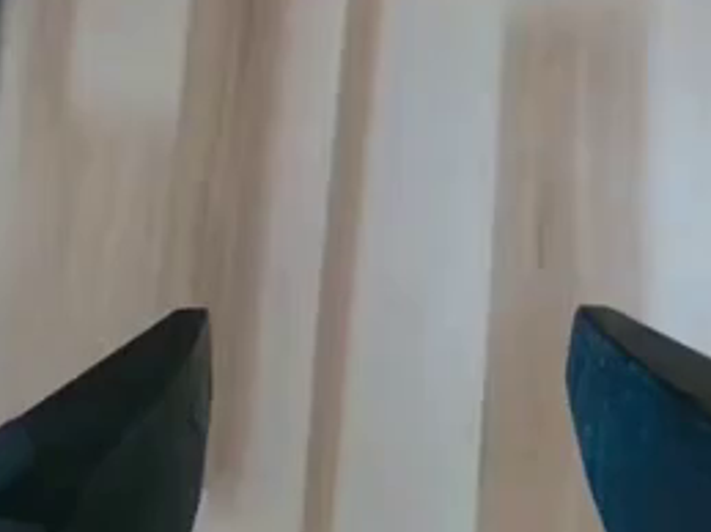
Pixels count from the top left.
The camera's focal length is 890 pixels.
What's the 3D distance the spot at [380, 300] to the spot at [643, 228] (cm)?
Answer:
approximately 7.1 centimeters
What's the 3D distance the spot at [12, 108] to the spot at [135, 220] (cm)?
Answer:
approximately 4.8 centimeters
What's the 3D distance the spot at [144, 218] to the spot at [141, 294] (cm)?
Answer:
approximately 2.1 centimeters
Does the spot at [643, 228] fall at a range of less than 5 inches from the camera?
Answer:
no
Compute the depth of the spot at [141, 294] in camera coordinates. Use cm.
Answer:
approximately 23.7 centimeters
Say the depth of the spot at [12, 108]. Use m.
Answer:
approximately 0.241 meters
